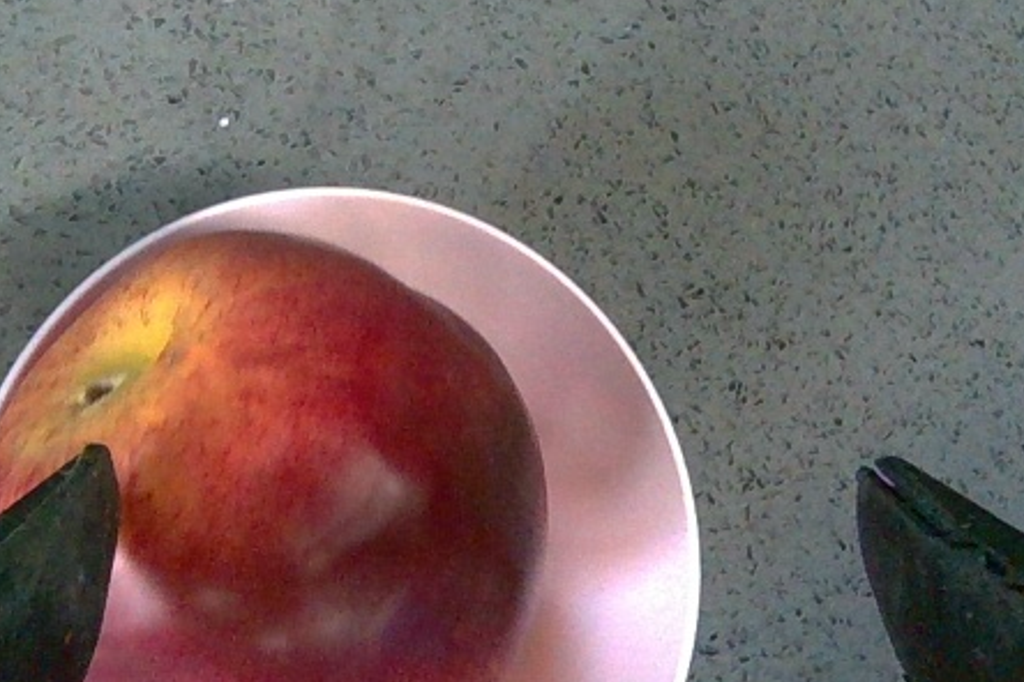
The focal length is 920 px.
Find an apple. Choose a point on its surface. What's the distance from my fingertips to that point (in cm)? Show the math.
Where the fingertips would meet: pixel (476, 486), depth ~ 10.2 cm
Apple: pixel (321, 445), depth ~ 10.5 cm
Forward = object depth - fingertip depth = 10.5 - 10.2 = 0.3 cm
Right of the fingertips ~ -1.7 cm
Down from the fingertips ~ -0.4 cm
Distance = sqrt(forward**2 + right**2 + down**2) = sqrt(0.3**2 + (-1.7)**2 + (-0.4)**2) = 1.8 cm
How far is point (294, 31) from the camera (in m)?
0.22
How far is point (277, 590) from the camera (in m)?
0.10
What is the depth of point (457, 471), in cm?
11.1
